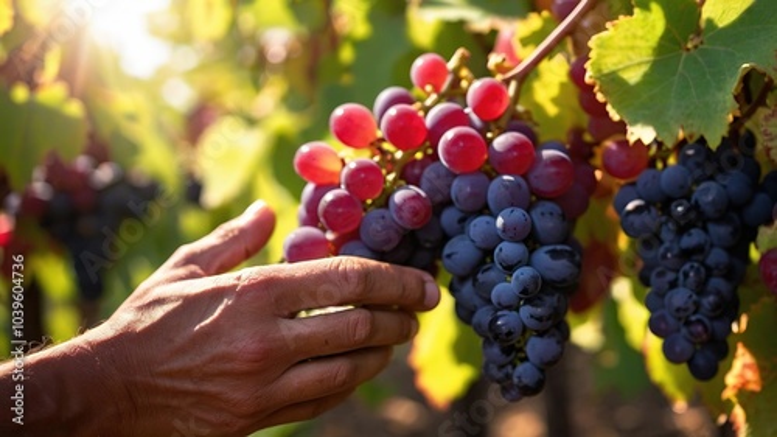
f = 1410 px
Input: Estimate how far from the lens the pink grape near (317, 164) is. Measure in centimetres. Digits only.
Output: 65.2
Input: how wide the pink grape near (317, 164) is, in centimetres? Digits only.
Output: 1.9
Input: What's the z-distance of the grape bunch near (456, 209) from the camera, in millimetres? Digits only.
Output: 628
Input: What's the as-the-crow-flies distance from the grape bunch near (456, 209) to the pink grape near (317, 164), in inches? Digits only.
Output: 2.8
